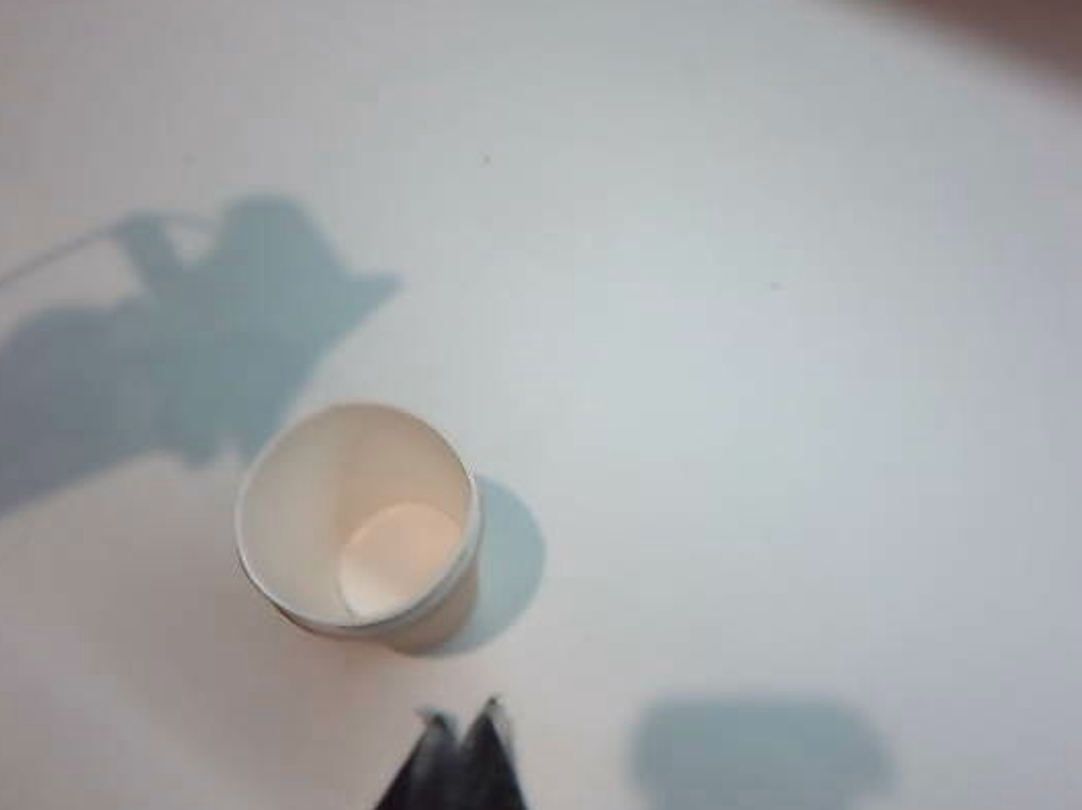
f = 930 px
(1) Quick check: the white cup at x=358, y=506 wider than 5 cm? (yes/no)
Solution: Yes
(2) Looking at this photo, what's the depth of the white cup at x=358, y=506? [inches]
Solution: Around 15.4 in
